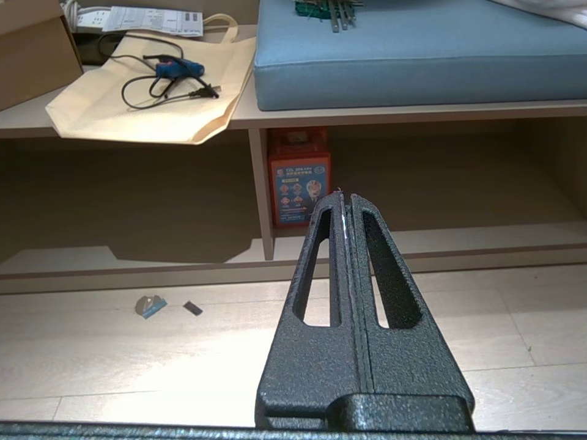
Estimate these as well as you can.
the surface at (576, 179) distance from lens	97 cm
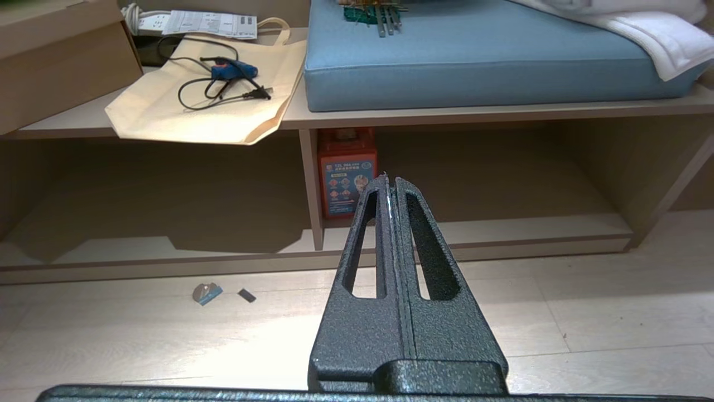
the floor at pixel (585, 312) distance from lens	82 cm
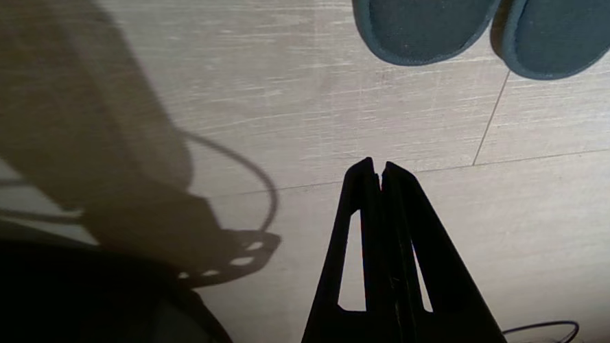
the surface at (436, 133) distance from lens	33 cm
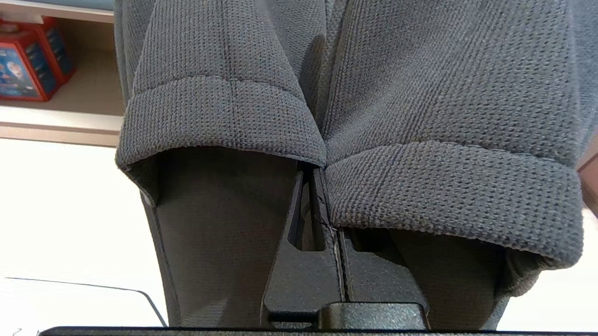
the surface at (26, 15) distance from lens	90 cm
